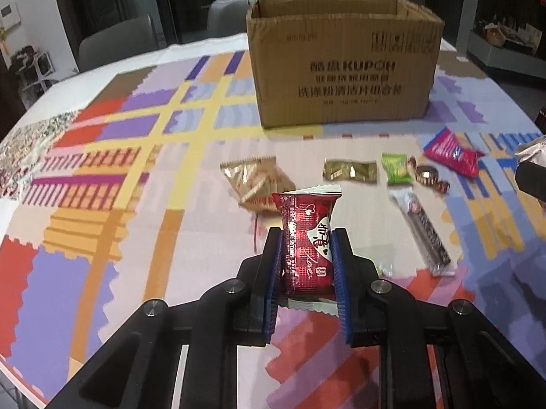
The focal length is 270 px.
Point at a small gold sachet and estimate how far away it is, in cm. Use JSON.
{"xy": [351, 171], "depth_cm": 28.9}
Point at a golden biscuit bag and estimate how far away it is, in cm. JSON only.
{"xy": [258, 183], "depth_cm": 24.4}
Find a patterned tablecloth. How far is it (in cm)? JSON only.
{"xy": [91, 177], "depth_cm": 31.1}
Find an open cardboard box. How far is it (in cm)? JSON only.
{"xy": [345, 67], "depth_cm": 29.6}
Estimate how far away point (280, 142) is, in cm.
33.9
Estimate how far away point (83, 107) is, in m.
0.483
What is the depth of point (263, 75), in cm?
29.6
